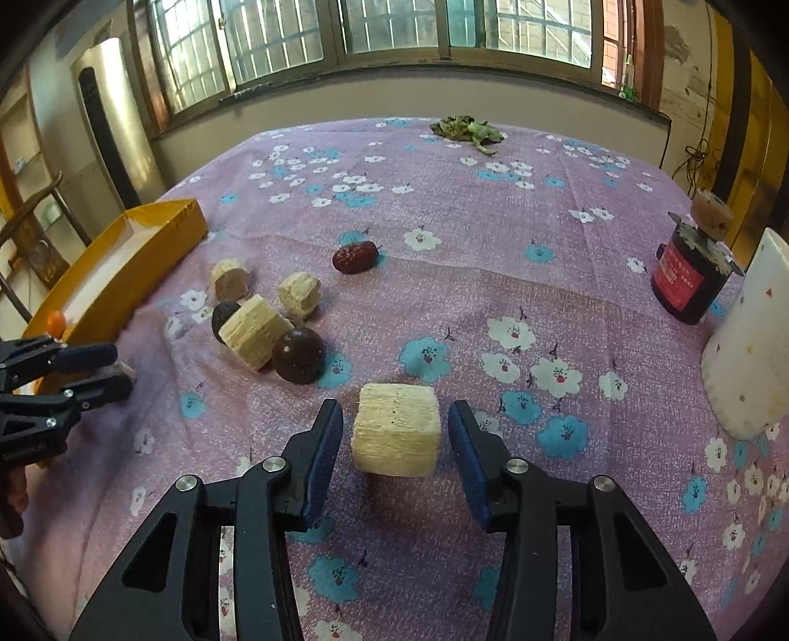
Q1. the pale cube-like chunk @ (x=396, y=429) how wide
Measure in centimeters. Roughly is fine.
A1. 3 cm

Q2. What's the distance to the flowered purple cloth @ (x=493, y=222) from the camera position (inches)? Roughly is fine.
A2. 9 in

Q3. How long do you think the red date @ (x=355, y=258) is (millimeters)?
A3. 30 mm

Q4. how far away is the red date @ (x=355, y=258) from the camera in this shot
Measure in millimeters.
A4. 186 mm

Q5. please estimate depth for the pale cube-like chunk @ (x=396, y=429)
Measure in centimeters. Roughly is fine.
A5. 10 cm

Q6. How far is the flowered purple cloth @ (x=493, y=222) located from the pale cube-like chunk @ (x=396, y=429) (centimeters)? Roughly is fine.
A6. 19 cm

